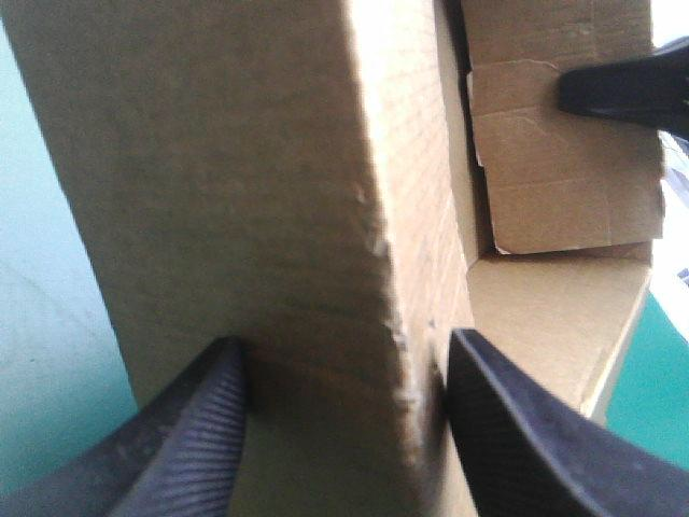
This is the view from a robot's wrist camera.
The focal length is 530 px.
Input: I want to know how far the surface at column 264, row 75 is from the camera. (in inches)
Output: 3.6 inches
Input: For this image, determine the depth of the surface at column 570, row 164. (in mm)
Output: 305 millimeters
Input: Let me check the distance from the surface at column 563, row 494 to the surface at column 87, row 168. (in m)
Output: 0.118 meters
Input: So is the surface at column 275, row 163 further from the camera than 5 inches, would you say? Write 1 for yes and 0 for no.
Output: 0
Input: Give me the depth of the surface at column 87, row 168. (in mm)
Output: 129 millimeters
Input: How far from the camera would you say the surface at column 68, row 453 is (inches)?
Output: 12.0 inches
